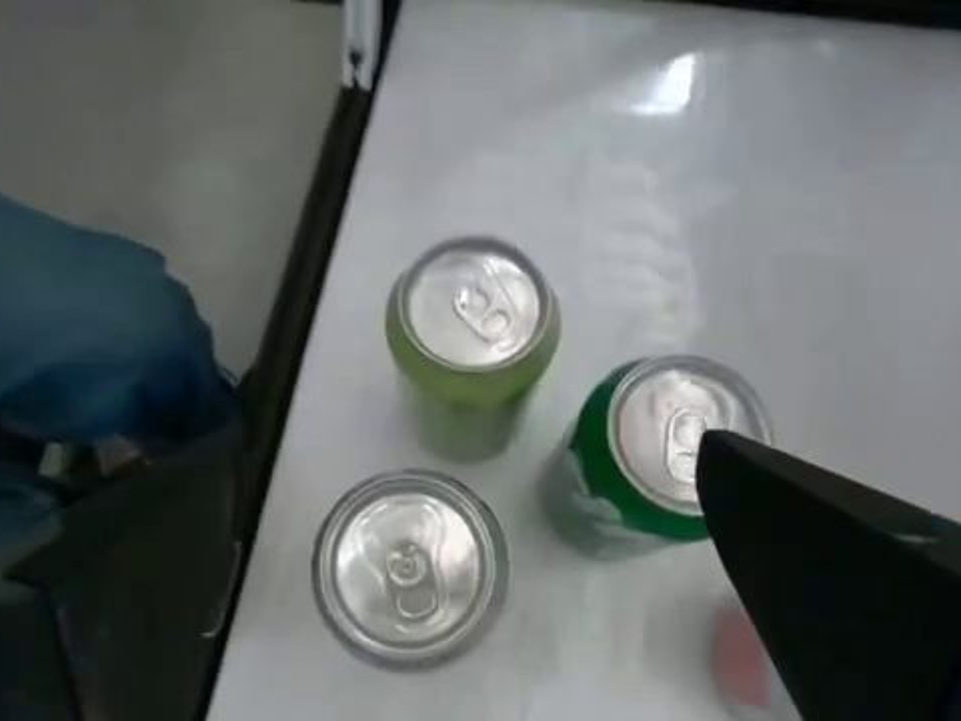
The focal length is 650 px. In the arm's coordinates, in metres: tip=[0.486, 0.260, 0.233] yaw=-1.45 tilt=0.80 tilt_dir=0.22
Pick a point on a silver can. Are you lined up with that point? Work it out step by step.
Silver can: at (411, 563)
Going straight down, the gripper lands at: (482, 561)
Error right in the picture: about -0.022 m
Error up in the picture: about -0.001 m
Picture right, in the arm's axes = (cos(yaw), sin(yaw)) = (cos(-1.45), sin(-1.45)) = (0.121, -0.993)
Picture up, in the arm's axes = (-sin(yaw), cos(yaw)) = (0.993, 0.121)
Move = error right * picture right + error up * picture up = -0.022 * (0.121, -0.993) + (-0.001) * (0.993, 0.121) = (-0.004, 0.022) m
Target = tip + move = (0.486, 0.260) + (-0.004, 0.022) = (0.482, 0.282) m
Length of the move = sqrt((-0.004)^2 + 0.022^2) = 0.022 m
Lined up (within 0.02 m)? 0.022 >= 0.02, so no
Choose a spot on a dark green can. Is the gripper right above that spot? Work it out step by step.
Dark green can: at (643, 457)
Going straight down, the gripper lands at: (482, 561)
Error right in the picture: about 0.054 m
Error up in the picture: about 0.032 m
Picture right, in the arm's axes = (cos(yaw), sin(yaw)) = (cos(-1.45), sin(-1.45)) = (0.121, -0.993)
Picture up, in the arm's axes = (-sin(yaw), cos(yaw)) = (0.993, 0.121)
Move = error right * picture right + error up * picture up = 0.054 * (0.121, -0.993) + 0.032 * (0.993, 0.121) = (0.038, -0.050) m
Target = tip + move = (0.486, 0.260) + (0.038, -0.050) = (0.524, 0.210) m
Length of the move = sqrt(0.038^2 + (-0.050)^2) = 0.063 m
Lined up (within 0.02 m)? 0.063 >= 0.02, so no
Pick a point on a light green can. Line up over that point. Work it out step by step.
Light green can: at (471, 329)
Going straight down, the gripper lands at: (482, 561)
Error right in the picture: about 0.000 m
Error up in the picture: about 0.080 m
Picture right, in the arm's axes = (cos(yaw), sin(yaw)) = (cos(-1.45), sin(-1.45)) = (0.121, -0.993)
Picture up, in the arm's axes = (-sin(yaw), cos(yaw)) = (0.993, 0.121)
Move = error right * picture right + error up * picture up = 0.000 * (0.121, -0.993) + 0.080 * (0.993, 0.121) = (0.079, 0.010) m
Target = tip + move = (0.486, 0.260) + (0.079, 0.010) = (0.565, 0.270) m
Length of the move = sqrt(0.079^2 + 0.010^2) = 0.080 m
Lined up to begin with (within 0.02 m)? 0.080 >= 0.02, so no
